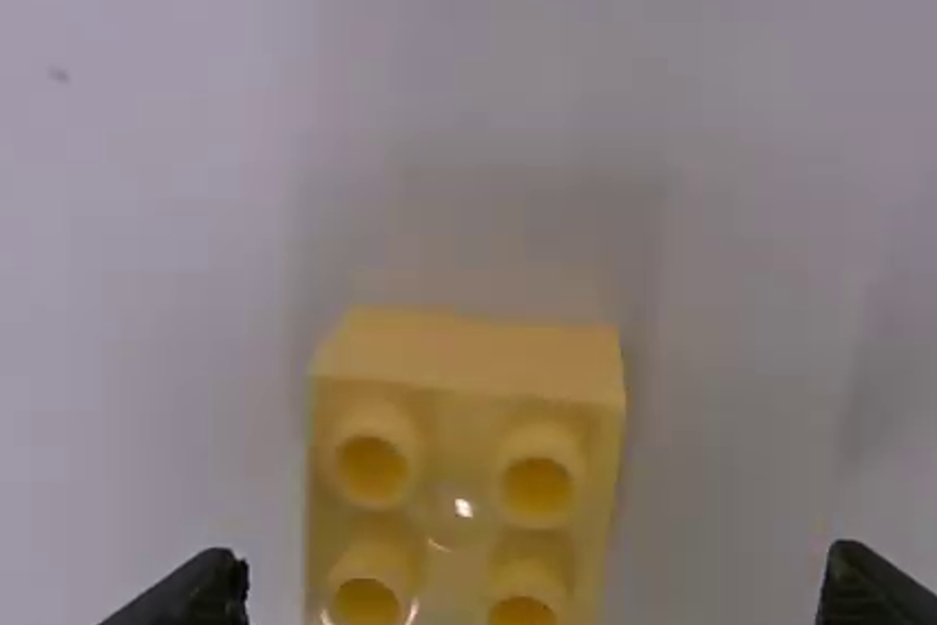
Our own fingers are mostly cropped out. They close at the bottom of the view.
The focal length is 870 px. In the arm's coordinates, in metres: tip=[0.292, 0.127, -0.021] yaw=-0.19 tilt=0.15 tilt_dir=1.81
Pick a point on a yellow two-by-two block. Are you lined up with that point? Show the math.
Yellow two-by-two block: pixel (462, 502)
Spot straight below the gripper: (535, 596)
Error right in the picture ≈ -0.008 m
Error up in the picture ≈ 0.014 m
Picture right, in the arm's axes = (cos(yaw), sin(yaw)) = (cos(-0.19), sin(-0.19)) = (0.982, -0.189)
Picture up, in the arm's axes = (-sin(yaw), cos(yaw)) = (0.189, 0.982)
Move = error right × picture right + error up × picture up = -0.008 × (0.982, -0.189) + 0.014 × (0.189, 0.982) = (-0.005, 0.015) m
Target = tip + move = (0.292, 0.127) + (-0.005, 0.015) = (0.287, 0.142) m
Distance to move = √((-0.005)² + 0.015²) = 0.016 m
Lined up (within 0.02 m)? 0.016 < 0.02, so yes
